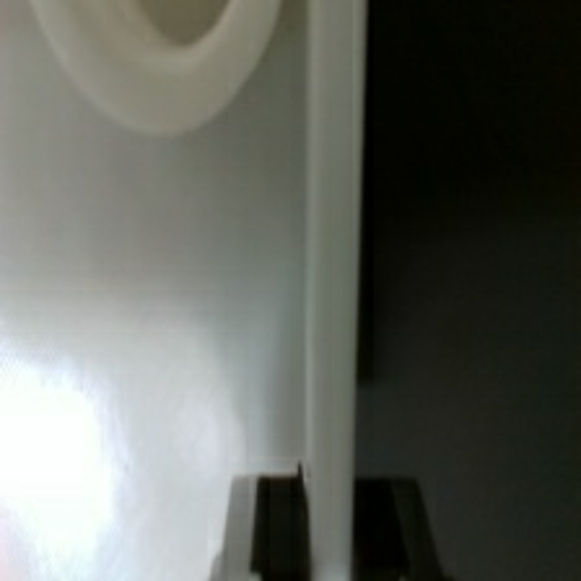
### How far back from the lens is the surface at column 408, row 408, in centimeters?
12.0cm.

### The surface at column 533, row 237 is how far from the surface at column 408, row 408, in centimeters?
4.2cm.

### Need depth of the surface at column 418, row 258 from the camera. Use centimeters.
11.1cm.

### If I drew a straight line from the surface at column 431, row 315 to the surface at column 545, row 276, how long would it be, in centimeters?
3.1cm.

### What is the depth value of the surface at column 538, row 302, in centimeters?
11.4cm.

